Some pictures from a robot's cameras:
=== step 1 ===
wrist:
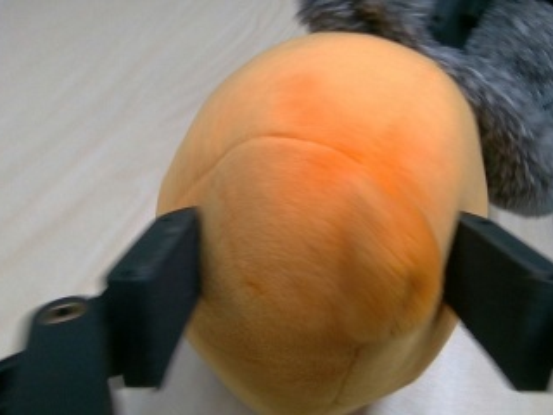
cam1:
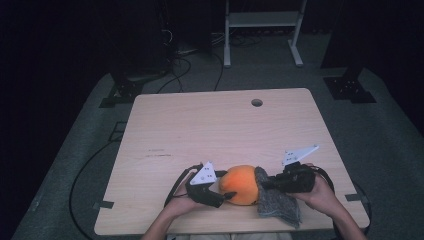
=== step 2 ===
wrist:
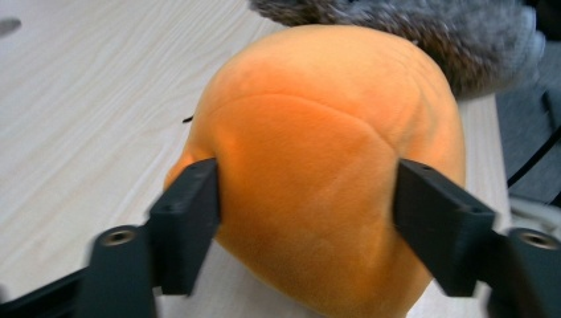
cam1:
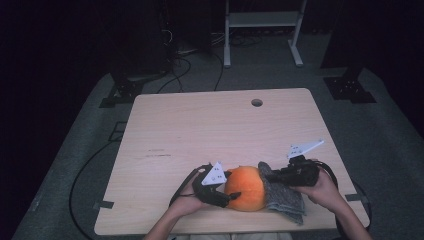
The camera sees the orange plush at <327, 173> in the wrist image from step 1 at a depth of 76 mm.
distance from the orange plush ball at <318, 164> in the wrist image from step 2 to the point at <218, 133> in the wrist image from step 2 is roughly 32 mm
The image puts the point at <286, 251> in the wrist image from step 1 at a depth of 78 mm.
